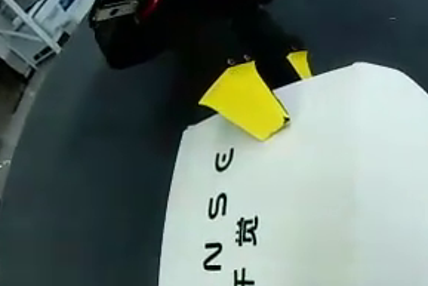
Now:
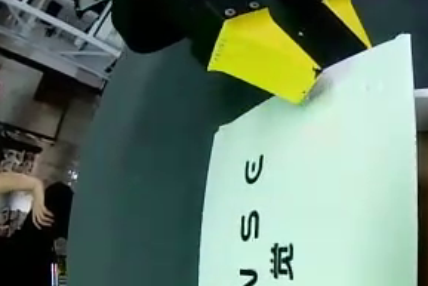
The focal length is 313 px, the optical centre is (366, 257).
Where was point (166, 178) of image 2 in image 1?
[118, 172]
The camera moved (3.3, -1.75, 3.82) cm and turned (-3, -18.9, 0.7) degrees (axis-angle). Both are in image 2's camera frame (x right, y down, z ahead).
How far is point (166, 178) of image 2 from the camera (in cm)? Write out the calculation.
In image 1: (118, 172)
Lens distortion: too large to triangulate
Depth by eye ~ 24.1 cm
